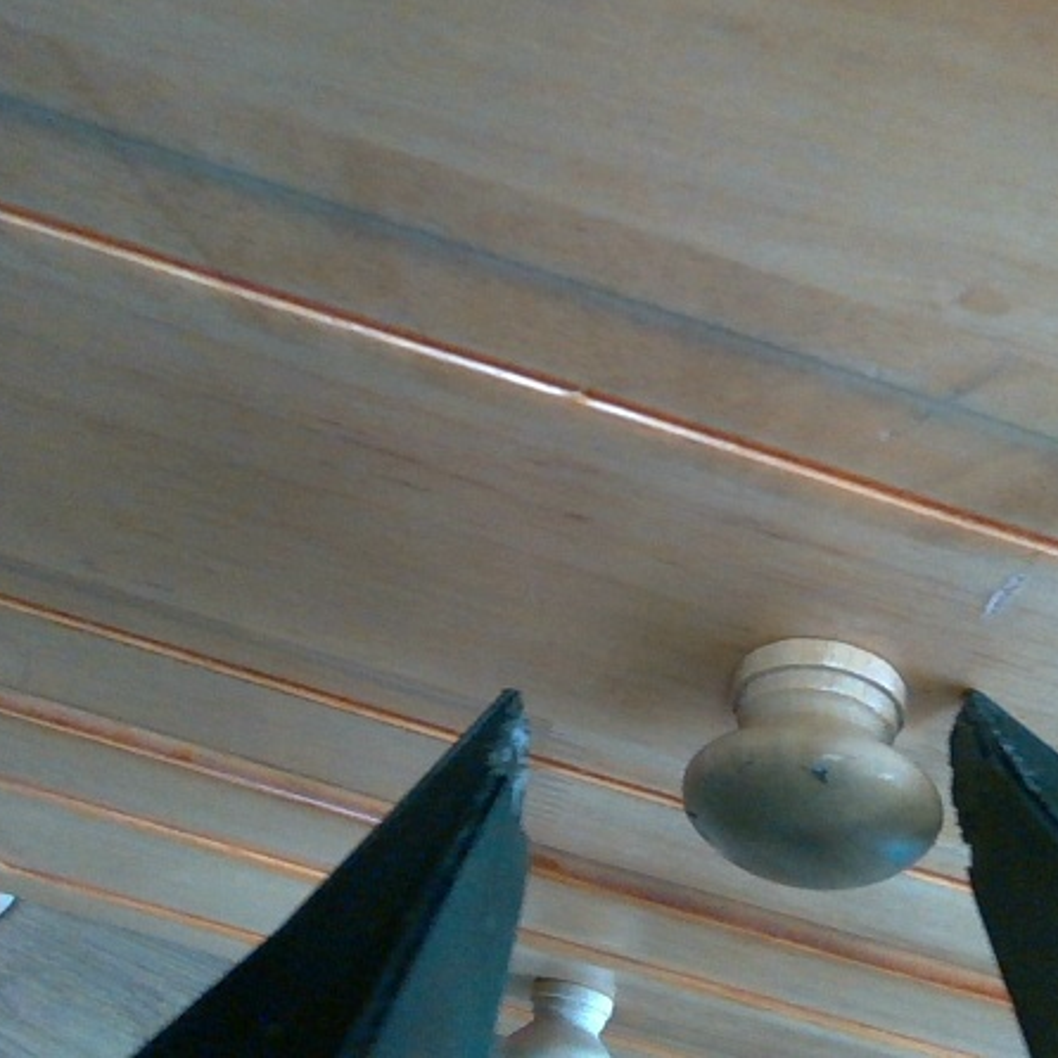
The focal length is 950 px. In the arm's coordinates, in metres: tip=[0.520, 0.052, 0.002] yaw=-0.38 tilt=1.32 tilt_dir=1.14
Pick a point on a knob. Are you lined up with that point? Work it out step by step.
Knob: pixel (814, 786)
Where the gripper would land if it went straight down: (723, 712)
Error right in the picture ≈ 0.005 m
Error up in the picture ≈ -0.013 m
Picture right, in the arm's axes = (cos(yaw), sin(yaw)) = (cos(-0.38), sin(-0.38)) = (0.929, -0.371)
Picture up, in the arm's axes = (-sin(yaw), cos(yaw)) = (0.371, 0.929)
Move = error right * picture right + error up * picture up = 0.005 * (0.929, -0.371) + (-0.013) * (0.371, 0.929) = (0.000, -0.014) m
Goal = tip + move = (0.520, 0.052) + (0.000, -0.014) = (0.520, 0.038) m
Distance to move = sqrt(0.000^2 + (-0.014)^2) = 0.014 m
Lined up (within 0.02 m)? 0.014 < 0.02, so yes
